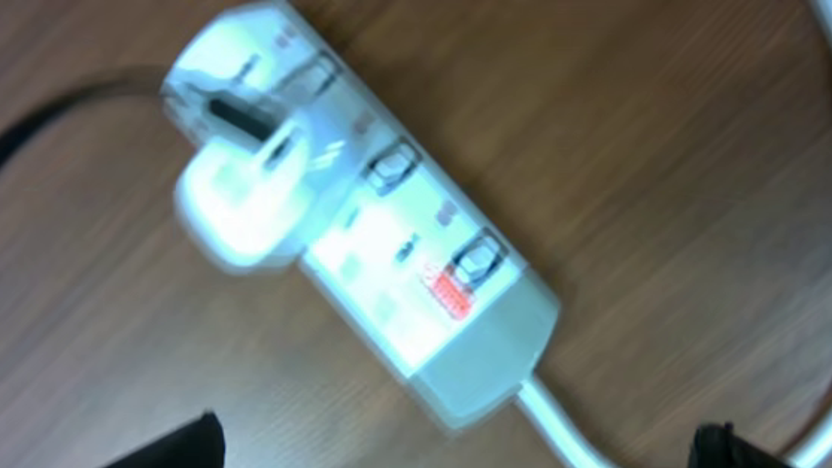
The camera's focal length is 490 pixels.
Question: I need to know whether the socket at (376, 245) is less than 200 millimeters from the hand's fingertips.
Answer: yes

